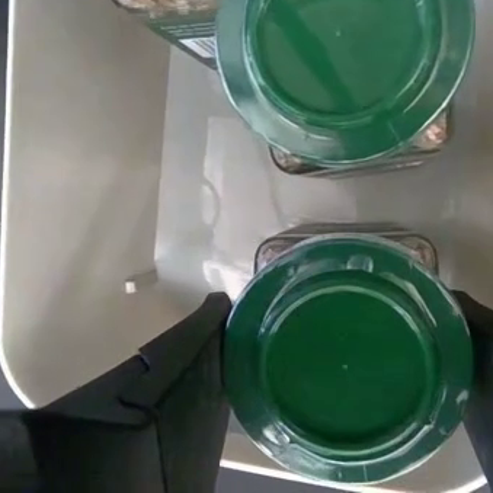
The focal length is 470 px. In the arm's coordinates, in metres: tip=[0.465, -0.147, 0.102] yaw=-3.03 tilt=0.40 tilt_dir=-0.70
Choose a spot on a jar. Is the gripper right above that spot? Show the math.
Jar: pixel (343, 361)
Where the gripper would land: (337, 318)
Gap right in the image ≈ 0.007 m
Gap up in the image ≈ -0.001 m
Image right, in the arm's axes = (cos(yaw), sin(yaw)) = (cos(-3.03), sin(-3.03)) = (-0.994, -0.111)
Image up, in the arm's axes = (-sin(yaw), cos(yaw)) = (0.111, -0.994)
Move = gap right × image right + gap up × image up = 0.007 × (-0.994, -0.111) + (-0.001) × (0.111, -0.994) = (-0.007, 0.000) m
Target = tip + move = (0.465, -0.147) + (-0.007, 0.000) = (0.458, -0.147) m
Distance to move = √((-0.007)² + 0.000²) = 0.007 m
Lined up (within 0.02 m)? 0.007 < 0.02, so yes
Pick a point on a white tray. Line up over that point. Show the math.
White tray: pixel (86, 231)
Where the gripper would land: (337, 318)
Gap right in the image ≈ -0.090 m
Gap up in the image ≈ 0.018 m
Image right, in the arm's axes = (cos(yaw), sin(yaw)) = (cos(-3.03), sin(-3.03)) = (-0.994, -0.111)
Image up, in the arm's axes = (-sin(yaw), cos(yaw)) = (0.111, -0.994)
Move = gap right × image right + gap up × image up = -0.090 × (-0.994, -0.111) + 0.018 × (0.111, -0.994) = (0.091, -0.008) m
Target = tip + move = (0.465, -0.147) + (0.091, -0.008) = (0.556, -0.155) m
Distance to move = √(0.091² + (-0.008)²) = 0.091 m
Already lined up (within 0.02 m)? 0.091 ≥ 0.02, so no
